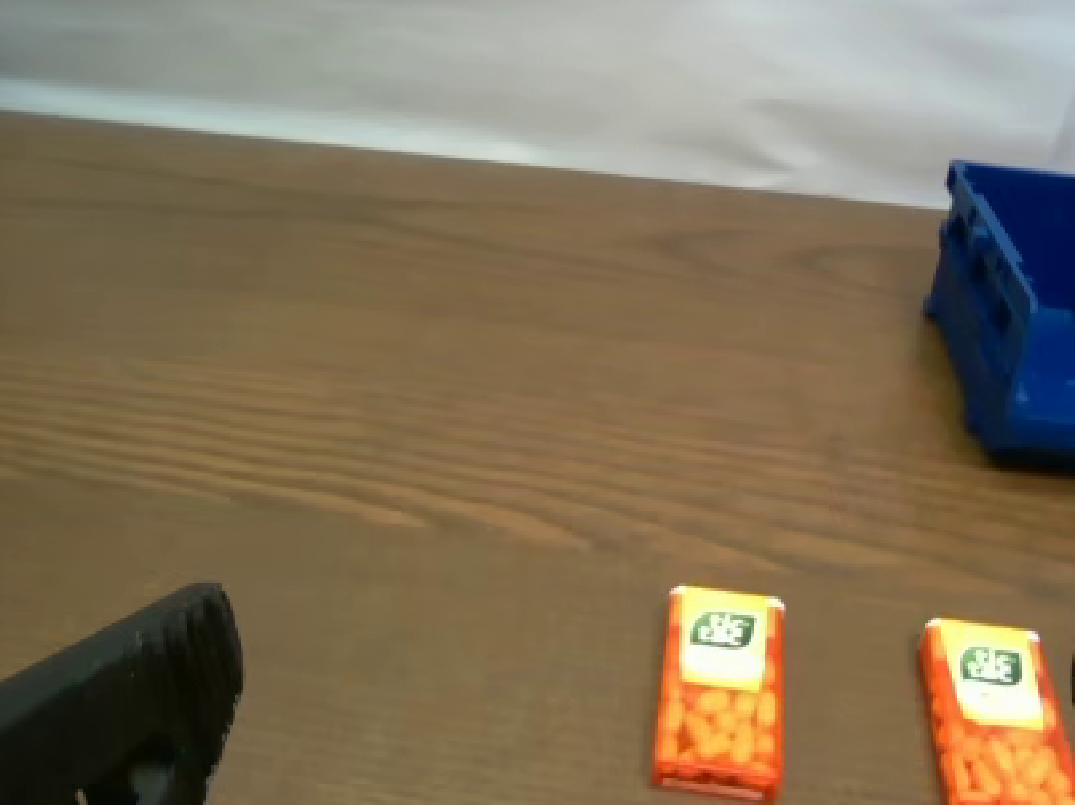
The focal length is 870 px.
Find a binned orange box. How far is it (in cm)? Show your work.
Position in the image: (720, 694)
Endpoints: (660, 687), (783, 699)
Size in pixels = sqrt((783 - 660)**2 + (699 - 687)**2) = 124 px
True size ~ 3.7 cm
Distance from the camera = focal length * true size / size in pixels = 870 * 3.7 / 124 = 26.0 cm
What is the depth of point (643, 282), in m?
0.489
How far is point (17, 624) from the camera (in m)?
0.275
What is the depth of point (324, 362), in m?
0.406
